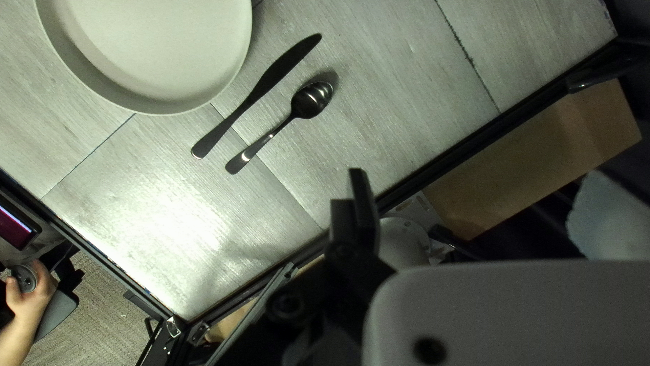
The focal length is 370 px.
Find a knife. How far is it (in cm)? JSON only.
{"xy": [294, 55], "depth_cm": 47.3}
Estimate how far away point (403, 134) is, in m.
0.520
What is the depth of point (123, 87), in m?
0.483
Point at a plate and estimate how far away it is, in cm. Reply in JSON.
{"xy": [152, 51], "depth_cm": 46.7}
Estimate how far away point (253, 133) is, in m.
0.515
